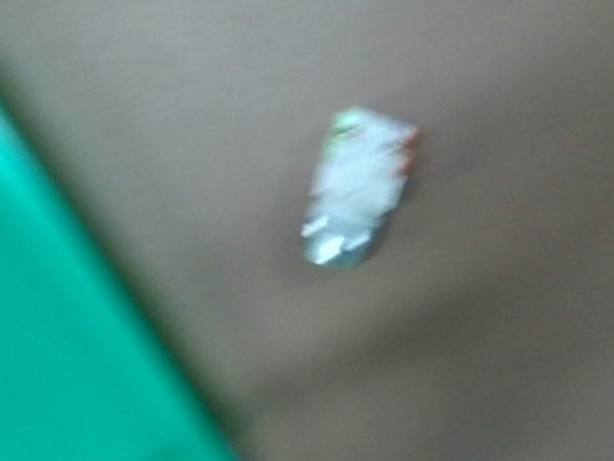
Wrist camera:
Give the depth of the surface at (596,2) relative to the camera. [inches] I'd estimate 12.2in.
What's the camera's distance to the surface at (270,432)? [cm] Around 35.1cm.
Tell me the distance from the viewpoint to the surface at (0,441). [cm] The depth is 35.5cm.
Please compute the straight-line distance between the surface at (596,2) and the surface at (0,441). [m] Somewhere around 0.341m.
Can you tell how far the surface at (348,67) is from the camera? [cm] Close to 31.8cm.
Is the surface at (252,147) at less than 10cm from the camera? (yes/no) no
